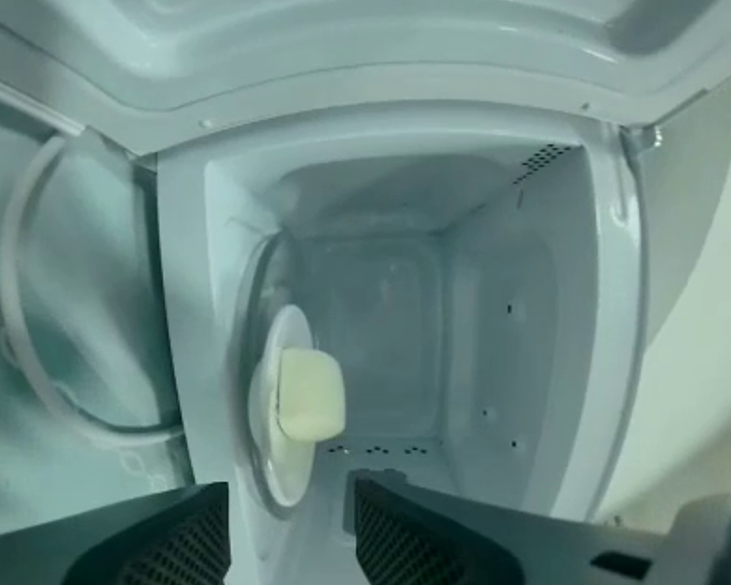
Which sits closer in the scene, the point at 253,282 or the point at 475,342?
the point at 253,282

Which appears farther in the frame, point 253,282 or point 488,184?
point 488,184

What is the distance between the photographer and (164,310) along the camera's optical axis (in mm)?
138

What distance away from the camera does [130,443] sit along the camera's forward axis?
0.305 ft

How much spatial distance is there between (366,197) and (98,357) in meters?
0.233

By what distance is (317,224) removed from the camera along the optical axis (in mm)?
323

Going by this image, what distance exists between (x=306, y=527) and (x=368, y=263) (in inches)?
12.15

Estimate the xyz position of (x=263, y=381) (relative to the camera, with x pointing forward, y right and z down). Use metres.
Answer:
(0.133, -0.051, 0.045)

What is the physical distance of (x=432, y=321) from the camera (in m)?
0.378

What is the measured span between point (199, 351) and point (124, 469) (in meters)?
0.073

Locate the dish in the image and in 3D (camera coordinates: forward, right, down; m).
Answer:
[263,437], at (0.128, -0.051, 0.076)

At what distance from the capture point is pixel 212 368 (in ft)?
0.403

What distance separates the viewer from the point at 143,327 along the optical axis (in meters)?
0.119

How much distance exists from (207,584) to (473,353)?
0.305 meters

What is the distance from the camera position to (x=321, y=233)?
13.85 inches

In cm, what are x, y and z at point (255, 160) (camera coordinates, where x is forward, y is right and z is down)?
(12.9, -5.0, -6.7)

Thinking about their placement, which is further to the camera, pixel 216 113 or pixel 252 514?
pixel 252 514

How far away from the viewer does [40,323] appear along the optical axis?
6.2 centimetres
